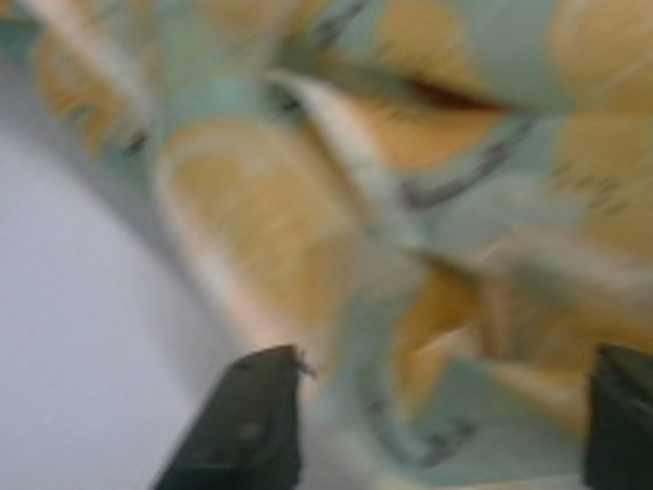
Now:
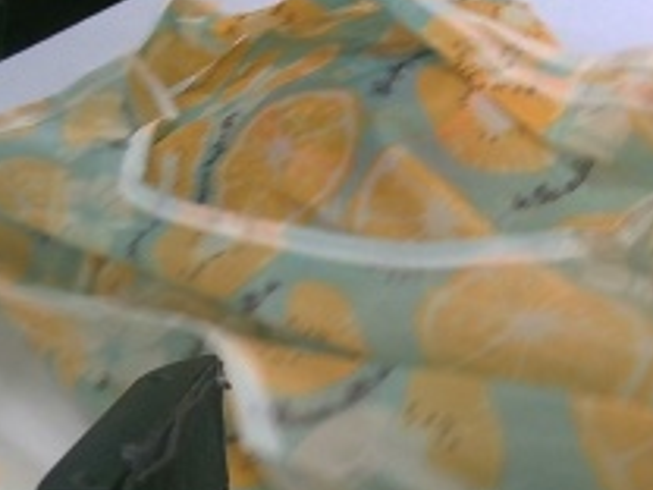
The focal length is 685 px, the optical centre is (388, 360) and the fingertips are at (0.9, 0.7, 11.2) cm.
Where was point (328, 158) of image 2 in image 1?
out of view
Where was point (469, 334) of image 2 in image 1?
[624, 41]
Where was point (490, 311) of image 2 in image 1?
out of view
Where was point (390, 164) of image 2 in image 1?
out of view
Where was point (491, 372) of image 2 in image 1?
out of view
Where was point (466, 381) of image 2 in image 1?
[631, 125]
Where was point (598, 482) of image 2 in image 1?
out of view
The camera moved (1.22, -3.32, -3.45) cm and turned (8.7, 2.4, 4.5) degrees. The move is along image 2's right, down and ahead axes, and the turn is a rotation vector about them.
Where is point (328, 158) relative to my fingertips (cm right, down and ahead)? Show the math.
In image 1: out of view, so can't triangulate
Depth by eye ≈ 18.8 cm
Right of the camera = (x - centre x) × depth / focal length = (328 - 388) × 18.8 / 685 = -1.6 cm
Down from the camera = (y - centre y) × depth / focal length = (158 - 360) × 18.8 / 685 = -5.5 cm
From the fingertips = (right, down, depth) - fingertips = (-1.6, -5.5, 18.8) - (0.9, 0.7, 11.2) = (-2.5, -6.2, 7.6) cm
Between the fingers? no
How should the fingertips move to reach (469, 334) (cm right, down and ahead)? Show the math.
In image 1: (624, 41)
Lens distortion: small
Without the rotation = (624, 41) rotated by (-8.7, -2.4, -4.5) degrees = (560, 148)
Disparity in y = 148 - 334 = -186 px
Pixels from centre = 148 - 360 = -212 px
Depth = (focal length × move down - pixels from centre × move ahead) / disparity = (685 × (-3.32) - (-212) × (-3.45)) / (-186) = (-2274.2 - 731.4) / (-186) = -3005.6 / (-186) = 16.2 cm
Right of the camera = (x - centre x) × depth / focal length = (469 - 388) × 16.2 / 685 = 1.9 cm
Down from the camera = (y - centre y) × depth / focal length = (334 - 360) × 16.2 / 685 = -0.6 cm
From the fingertips = (right, down, depth) - fingertips = (1.9, -0.6, 16.2) - (0.9, 0.7, 11.2) = (1.0, -1.3, 5.0) cm
Between the fingers? no
